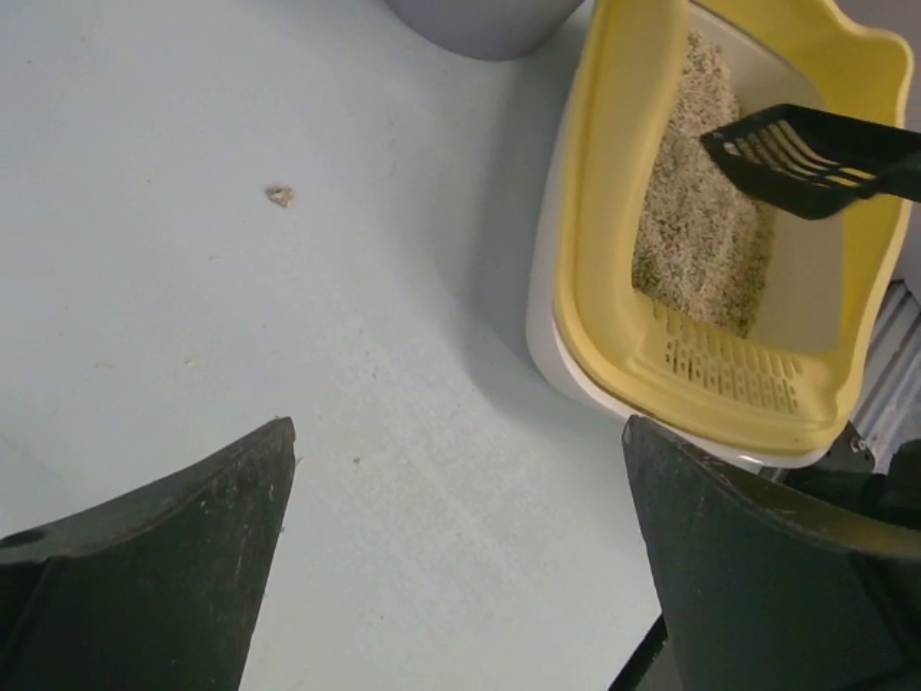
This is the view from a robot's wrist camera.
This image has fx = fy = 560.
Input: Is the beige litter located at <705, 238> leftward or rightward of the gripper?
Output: Right, no doubt.
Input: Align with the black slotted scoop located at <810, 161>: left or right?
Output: Right, no doubt.
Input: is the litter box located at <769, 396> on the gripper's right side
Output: Yes
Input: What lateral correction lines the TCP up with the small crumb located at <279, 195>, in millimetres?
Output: Maybe 121 millimetres to the left.
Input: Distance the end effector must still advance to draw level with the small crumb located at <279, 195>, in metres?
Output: Looks like 0.236 metres.
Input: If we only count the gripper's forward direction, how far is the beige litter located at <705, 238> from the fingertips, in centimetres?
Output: Looks like 30.9 centimetres.
